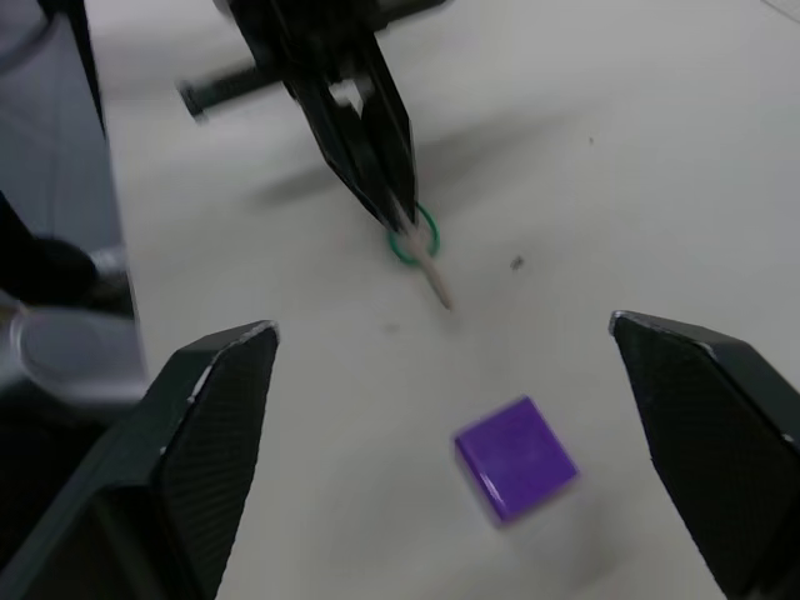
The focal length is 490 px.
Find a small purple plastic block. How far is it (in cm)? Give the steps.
Pixel: (513, 455)
Endpoints: (489, 416), (541, 500)
Size in pixels = sqrt((541 - 489)^2 + (500 - 416)^2) = 99 px
Physical size ≈ 3.0 cm
Depth = focal length * physical size / size in pixels = 490 * 3.0 / 99 = 14.8 cm
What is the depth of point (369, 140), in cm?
18.8
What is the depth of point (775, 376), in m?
0.067
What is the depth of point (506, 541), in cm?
15.6
